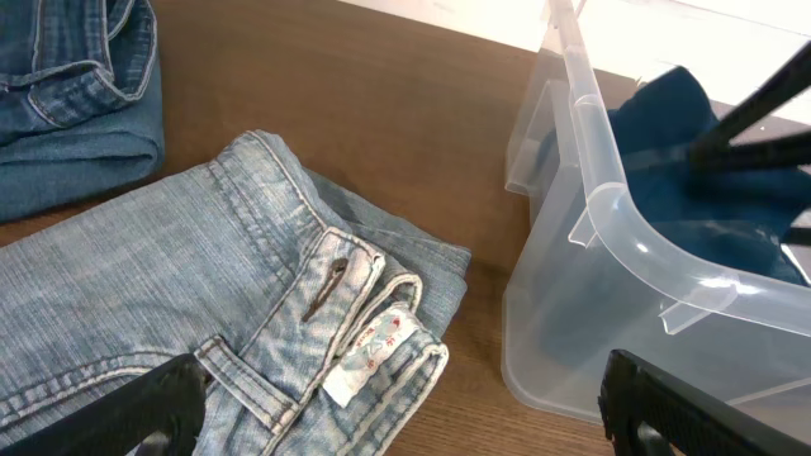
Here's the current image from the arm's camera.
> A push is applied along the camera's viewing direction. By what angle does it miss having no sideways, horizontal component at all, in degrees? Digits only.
43
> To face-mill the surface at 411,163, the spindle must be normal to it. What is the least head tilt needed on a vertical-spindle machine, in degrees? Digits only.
0
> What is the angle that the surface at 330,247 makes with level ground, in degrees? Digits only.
36
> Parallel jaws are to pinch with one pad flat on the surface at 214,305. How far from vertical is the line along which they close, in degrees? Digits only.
5
